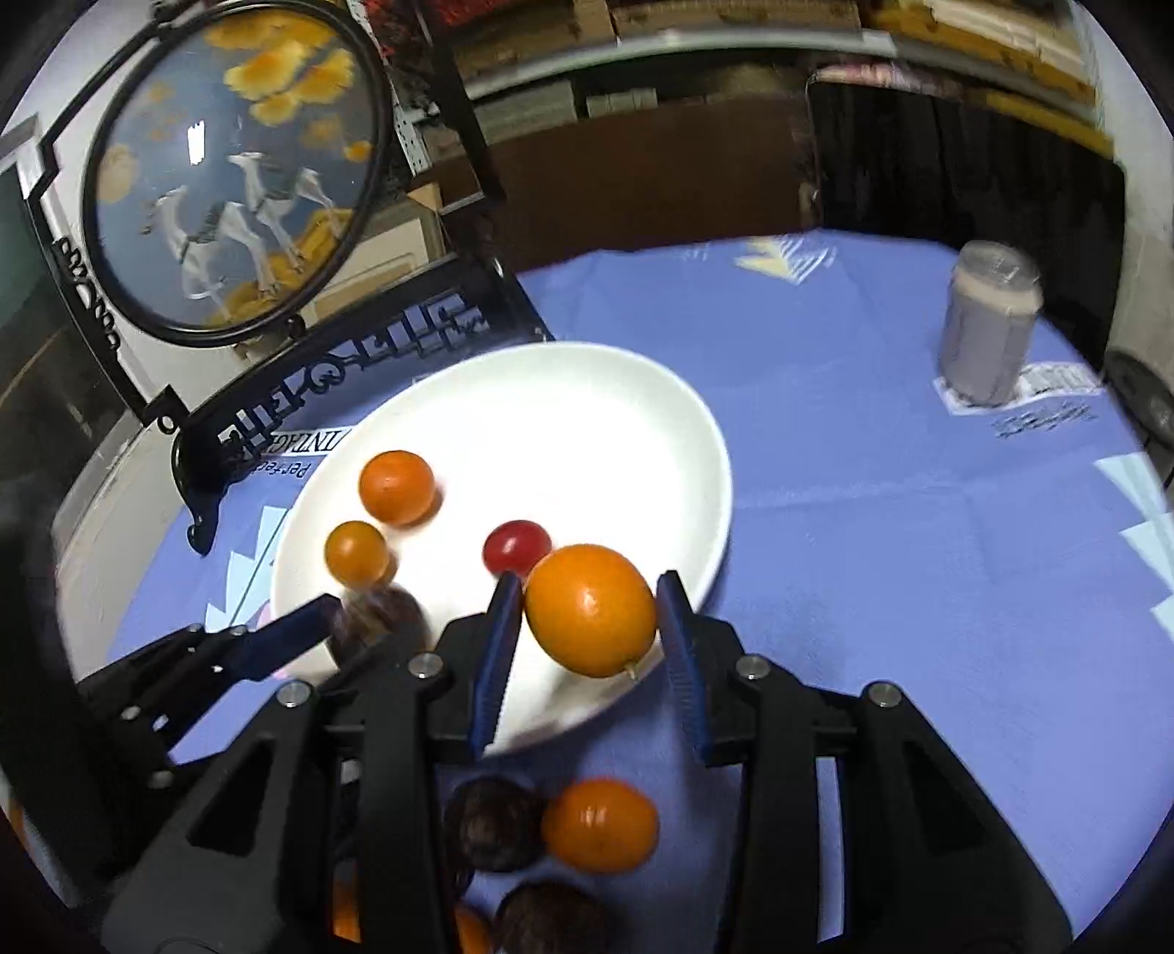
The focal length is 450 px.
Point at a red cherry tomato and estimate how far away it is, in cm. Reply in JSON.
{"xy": [515, 548], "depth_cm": 19.0}
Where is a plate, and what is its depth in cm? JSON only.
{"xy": [593, 442], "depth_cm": 25.8}
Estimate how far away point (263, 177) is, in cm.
22.0
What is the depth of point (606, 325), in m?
0.360
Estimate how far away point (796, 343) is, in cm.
28.5
